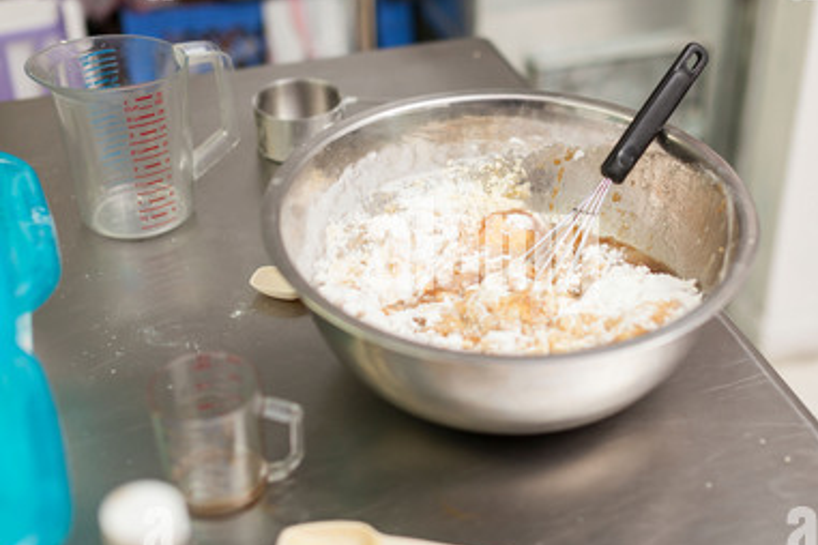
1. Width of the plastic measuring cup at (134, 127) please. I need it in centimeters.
14.3 cm.
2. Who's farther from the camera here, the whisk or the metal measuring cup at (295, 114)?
The metal measuring cup.
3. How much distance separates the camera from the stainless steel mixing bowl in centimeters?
108.1 cm.
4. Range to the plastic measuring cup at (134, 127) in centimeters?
108.3 cm.
